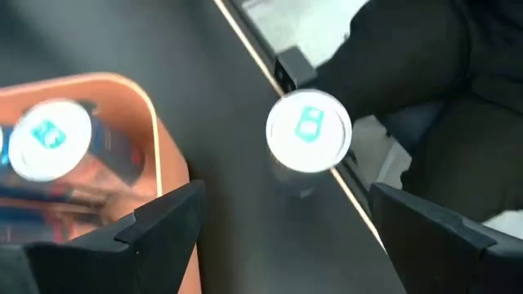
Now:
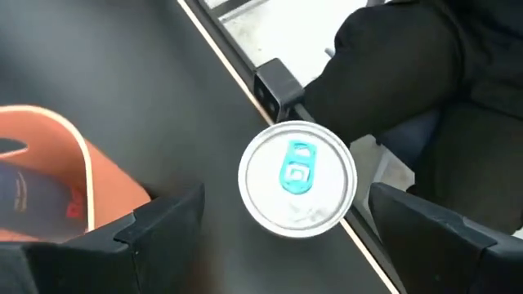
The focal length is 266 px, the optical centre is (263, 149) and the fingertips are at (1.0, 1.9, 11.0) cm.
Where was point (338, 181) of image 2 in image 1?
[338, 134]
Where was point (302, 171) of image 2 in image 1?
[313, 126]
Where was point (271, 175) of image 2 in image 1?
[290, 128]
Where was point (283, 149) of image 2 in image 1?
[299, 111]
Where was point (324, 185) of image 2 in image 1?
[328, 136]
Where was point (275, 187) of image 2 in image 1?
[293, 136]
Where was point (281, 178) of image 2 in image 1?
[297, 130]
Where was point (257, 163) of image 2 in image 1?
[279, 120]
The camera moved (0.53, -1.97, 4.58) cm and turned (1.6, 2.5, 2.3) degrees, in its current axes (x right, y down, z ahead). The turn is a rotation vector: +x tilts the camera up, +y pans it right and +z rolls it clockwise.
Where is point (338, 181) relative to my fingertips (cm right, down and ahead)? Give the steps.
In image 1: (338, 134)
Lens distortion: small
With the camera's turn undone = (338, 134) rotated by (-1.6, -2.5, -2.3) degrees = (325, 139)
Parallax in y = 139 - 181 = -42 px
Pixels from centre = 139 - 149 = -10 px
Depth = (focal length · move down - pixels from centre · move ahead) / parallax = (266 · (-1.97) - (-10) · 4.58) / (-42) = (-524.02 - (-45.8)) / (-42) = -478.22 / (-42) = 11.4 cm
Right of the camera = (x - centre x) · depth / focal length = (338 - 263) · 11.4 / 266 = 3.2 cm
Down from the camera = (y - centre y) · depth / focal length = (181 - 149) · 11.4 / 266 = 1.4 cm
Offset = (right, down, depth) - fingertips = (3.2, 1.4, 11.4) - (1.0, 1.9, 11.0) = (2.2, -0.5, 0.4) cm
Between the fingers? maybe
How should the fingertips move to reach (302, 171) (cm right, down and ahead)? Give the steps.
In image 1: (313, 126)
Lens distortion: small
With the camera's turn undone = (313, 126) rotated by (-1.6, -2.5, -2.3) degrees = (300, 132)
Parallax in y = 132 - 171 = -39 px
Pixels from centre = 132 - 149 = -17 px
Depth = (focal length · move down - pixels from centre · move ahead) / parallax = (266 · (-1.97) - (-17) · 4.58) / (-39) = (-524.02 - (-77.86)) / (-39) = -446.16 / (-39) = 11.4 cm
Right of the camera = (x - centre x) · depth / focal length = (302 - 263) · 11.4 / 266 = 1.7 cm
Down from the camera = (y - centre y) · depth / focal length = (171 - 149) · 11.4 / 266 = 0.9 cm
Offset = (right, down, depth) - fingertips = (1.7, 0.9, 11.4) - (1.0, 1.9, 11.0) = (0.7, -1.0, 0.4) cm
Between the fingers? maybe
